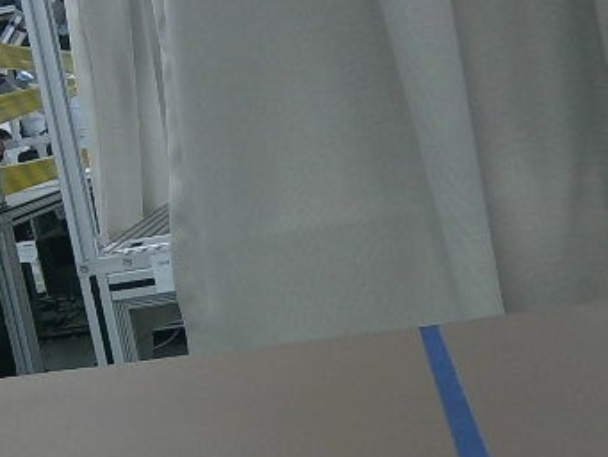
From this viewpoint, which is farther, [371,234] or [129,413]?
[371,234]

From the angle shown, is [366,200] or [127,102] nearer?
[366,200]

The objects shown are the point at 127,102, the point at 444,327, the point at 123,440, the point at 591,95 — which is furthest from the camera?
the point at 127,102

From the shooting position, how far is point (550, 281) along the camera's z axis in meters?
1.018

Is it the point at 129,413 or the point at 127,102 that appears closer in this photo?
the point at 129,413

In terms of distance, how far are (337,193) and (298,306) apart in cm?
14.7

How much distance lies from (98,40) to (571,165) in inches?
27.98

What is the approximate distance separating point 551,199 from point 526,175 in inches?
1.57

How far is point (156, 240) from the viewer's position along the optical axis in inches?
44.85

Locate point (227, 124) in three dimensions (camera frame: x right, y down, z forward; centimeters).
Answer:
(-9.3, -12.6, 100.2)

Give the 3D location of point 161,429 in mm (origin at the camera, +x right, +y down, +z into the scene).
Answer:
(-65, 92, 373)

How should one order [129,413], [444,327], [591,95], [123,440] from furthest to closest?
[591,95], [444,327], [129,413], [123,440]

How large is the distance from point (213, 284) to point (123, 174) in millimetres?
387

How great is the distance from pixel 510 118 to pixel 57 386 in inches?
27.57

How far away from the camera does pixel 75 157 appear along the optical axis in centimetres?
103.6

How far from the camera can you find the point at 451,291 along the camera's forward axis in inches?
38.87

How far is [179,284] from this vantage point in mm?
1029

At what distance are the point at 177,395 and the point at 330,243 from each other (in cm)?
61.8

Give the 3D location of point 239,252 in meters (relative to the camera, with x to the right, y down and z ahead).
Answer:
(-0.080, 0.030, 1.025)

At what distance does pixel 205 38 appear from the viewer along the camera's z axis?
0.989 m

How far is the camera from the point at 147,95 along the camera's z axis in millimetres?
1407

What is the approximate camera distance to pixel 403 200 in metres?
1.005

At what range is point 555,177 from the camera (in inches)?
39.66
